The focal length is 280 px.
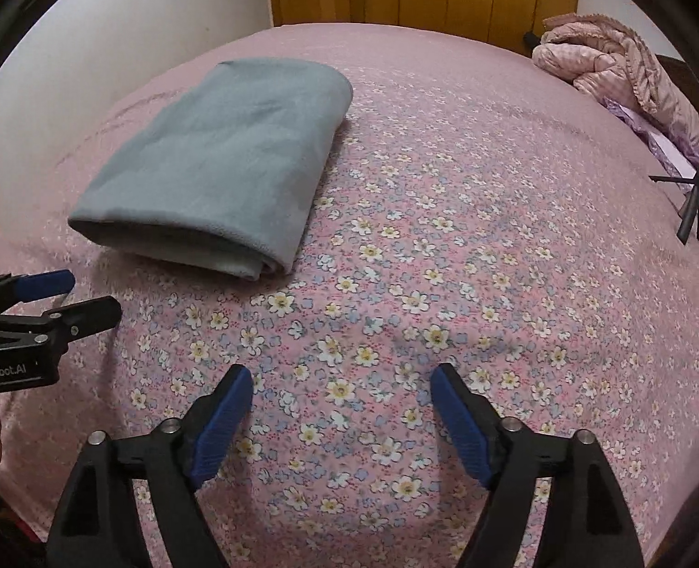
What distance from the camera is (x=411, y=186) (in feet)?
0.617

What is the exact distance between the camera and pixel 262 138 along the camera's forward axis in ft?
0.489

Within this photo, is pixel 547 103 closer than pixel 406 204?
No

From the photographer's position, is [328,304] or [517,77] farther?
[517,77]

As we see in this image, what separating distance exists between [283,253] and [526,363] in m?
0.137

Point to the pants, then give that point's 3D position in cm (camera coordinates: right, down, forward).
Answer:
(222, 166), at (-6.9, -6.5, 13.5)

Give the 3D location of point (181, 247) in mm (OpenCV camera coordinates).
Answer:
(-88, -20, 129)

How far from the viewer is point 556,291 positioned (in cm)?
14.4

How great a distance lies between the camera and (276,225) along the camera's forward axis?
13.3 cm

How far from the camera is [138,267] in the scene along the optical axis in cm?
15.3

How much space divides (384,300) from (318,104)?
148 millimetres

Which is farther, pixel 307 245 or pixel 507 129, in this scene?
pixel 507 129

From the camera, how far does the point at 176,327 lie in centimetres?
13.3

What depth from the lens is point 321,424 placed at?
0.368 ft

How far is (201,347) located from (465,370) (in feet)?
0.432

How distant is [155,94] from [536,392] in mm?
688

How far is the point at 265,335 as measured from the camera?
0.434 feet

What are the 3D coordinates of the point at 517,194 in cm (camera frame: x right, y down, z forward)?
(13.3, -7.1, 18.9)
